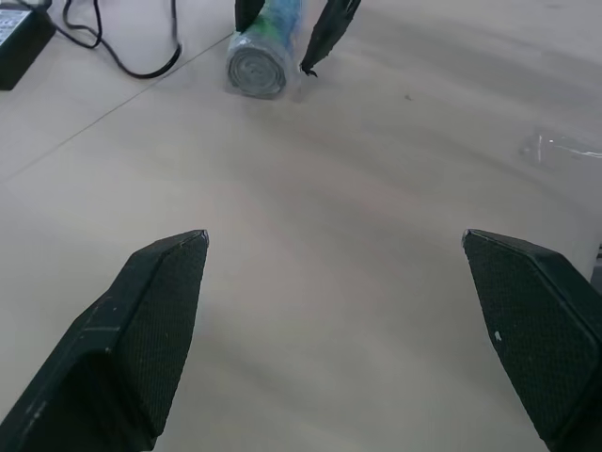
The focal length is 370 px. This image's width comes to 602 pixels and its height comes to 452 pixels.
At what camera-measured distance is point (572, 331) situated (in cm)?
6.0

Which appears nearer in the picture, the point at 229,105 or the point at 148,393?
the point at 148,393

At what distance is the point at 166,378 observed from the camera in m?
0.072

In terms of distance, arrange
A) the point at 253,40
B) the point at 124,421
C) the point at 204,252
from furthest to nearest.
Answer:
the point at 253,40 → the point at 204,252 → the point at 124,421

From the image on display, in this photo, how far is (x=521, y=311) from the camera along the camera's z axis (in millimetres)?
74

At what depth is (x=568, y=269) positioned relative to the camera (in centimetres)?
6.9

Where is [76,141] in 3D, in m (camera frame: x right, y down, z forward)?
(-0.179, -0.068, 0.292)

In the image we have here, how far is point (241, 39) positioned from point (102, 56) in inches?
6.17

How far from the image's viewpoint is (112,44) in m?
0.367

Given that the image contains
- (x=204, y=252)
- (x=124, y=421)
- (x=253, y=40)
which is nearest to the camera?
(x=124, y=421)

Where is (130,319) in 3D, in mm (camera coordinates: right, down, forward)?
(-28, 15, 60)

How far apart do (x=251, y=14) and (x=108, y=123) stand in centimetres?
14.8

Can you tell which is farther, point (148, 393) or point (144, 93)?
point (144, 93)

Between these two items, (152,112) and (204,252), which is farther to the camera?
(152,112)

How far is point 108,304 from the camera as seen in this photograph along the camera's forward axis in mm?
62

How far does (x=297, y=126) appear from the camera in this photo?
0.308 m

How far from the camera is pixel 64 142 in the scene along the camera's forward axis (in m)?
0.291

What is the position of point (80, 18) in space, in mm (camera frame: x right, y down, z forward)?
(-236, -223, 390)

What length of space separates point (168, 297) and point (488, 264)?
0.239 ft

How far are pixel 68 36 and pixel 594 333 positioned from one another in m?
0.469

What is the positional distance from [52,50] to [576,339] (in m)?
0.460

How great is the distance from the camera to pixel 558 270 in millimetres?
69

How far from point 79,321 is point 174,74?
33.6 cm
